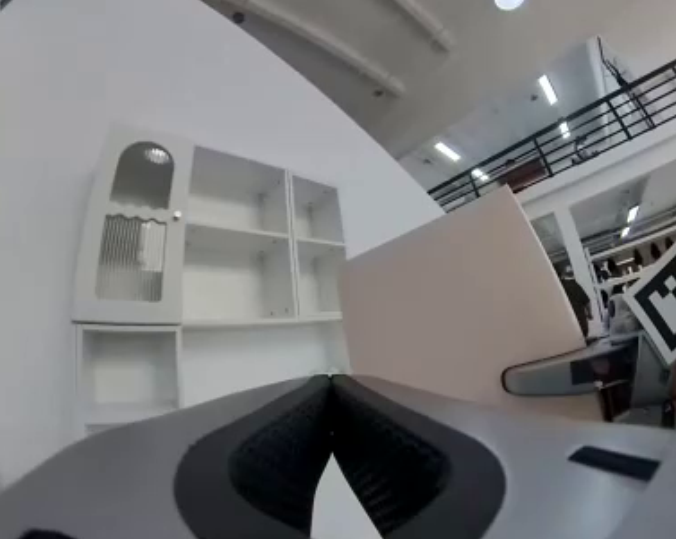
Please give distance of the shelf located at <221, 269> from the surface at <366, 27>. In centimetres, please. 472.9 centimetres
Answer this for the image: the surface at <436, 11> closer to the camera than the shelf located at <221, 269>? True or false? false
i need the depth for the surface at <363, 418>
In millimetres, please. 91 millimetres
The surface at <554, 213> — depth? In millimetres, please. 3115 millimetres
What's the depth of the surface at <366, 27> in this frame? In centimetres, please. 342.4 centimetres
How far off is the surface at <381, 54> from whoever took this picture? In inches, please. 153.6 inches
